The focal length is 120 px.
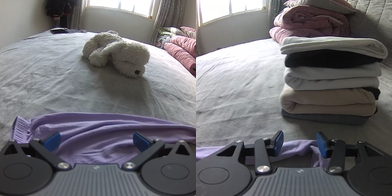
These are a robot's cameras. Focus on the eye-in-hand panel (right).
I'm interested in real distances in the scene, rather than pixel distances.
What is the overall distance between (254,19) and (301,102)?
91.61 inches

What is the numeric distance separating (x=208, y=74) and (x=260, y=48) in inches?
18.05

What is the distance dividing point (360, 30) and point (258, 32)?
1.91 metres

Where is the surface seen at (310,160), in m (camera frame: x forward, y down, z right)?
(0.166, 0.093, 0.024)

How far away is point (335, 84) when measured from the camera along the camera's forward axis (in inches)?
8.03

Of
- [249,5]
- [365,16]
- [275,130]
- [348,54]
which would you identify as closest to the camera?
[348,54]

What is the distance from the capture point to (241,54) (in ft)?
2.48

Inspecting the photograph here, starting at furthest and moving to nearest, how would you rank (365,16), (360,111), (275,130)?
(365,16) > (275,130) > (360,111)

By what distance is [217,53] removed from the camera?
0.97 m

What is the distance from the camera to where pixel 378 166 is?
1.85 inches

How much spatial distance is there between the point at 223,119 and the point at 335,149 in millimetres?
277

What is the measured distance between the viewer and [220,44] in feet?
6.24

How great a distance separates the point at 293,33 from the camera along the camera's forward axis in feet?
2.30

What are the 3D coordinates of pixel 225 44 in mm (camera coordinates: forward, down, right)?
(1940, -1038, -1333)

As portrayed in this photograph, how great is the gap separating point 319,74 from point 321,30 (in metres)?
0.70

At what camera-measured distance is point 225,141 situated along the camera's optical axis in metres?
0.21

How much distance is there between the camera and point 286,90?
9.29 inches

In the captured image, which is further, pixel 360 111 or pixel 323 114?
pixel 323 114

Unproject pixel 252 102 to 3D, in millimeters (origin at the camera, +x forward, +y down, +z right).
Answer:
(314, 11, -110)

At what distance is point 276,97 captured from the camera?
329 mm

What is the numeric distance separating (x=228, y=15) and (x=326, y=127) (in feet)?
8.51

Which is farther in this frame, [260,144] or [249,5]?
[249,5]

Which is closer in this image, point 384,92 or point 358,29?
point 384,92
